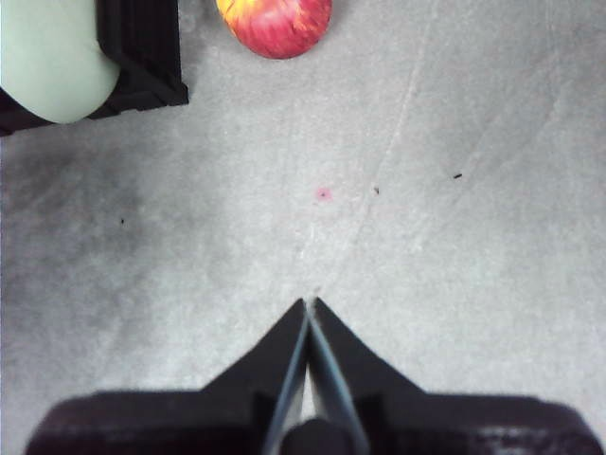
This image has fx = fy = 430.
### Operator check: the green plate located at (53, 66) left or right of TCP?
left

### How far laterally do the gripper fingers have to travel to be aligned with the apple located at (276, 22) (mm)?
left 20 mm

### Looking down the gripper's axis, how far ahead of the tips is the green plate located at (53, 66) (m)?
about 0.119 m

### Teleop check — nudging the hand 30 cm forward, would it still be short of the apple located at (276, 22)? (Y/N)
N

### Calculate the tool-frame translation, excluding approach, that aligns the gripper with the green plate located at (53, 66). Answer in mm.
left 131 mm and up 69 mm

